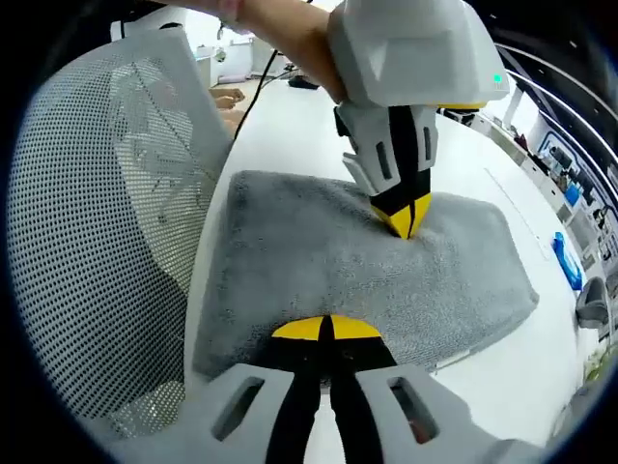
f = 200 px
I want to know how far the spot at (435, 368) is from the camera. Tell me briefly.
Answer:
The spot at (435, 368) has a depth from the camera of 10.6cm.
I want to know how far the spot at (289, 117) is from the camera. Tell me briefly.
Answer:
The spot at (289, 117) has a depth from the camera of 33.5cm.
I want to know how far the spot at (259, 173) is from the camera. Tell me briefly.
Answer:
The spot at (259, 173) has a depth from the camera of 18.3cm.
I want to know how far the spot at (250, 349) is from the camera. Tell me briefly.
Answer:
The spot at (250, 349) has a depth from the camera of 10.0cm.
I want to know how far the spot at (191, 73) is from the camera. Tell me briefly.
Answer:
The spot at (191, 73) has a depth from the camera of 15.8cm.
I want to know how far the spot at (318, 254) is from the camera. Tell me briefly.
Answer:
The spot at (318, 254) has a depth from the camera of 14.6cm.
